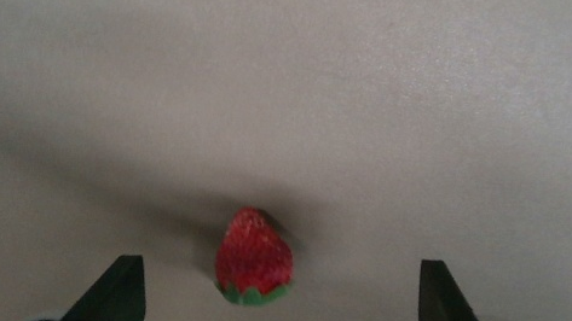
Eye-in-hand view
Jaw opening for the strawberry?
1.2 inches.
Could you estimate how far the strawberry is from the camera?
7.0 inches.
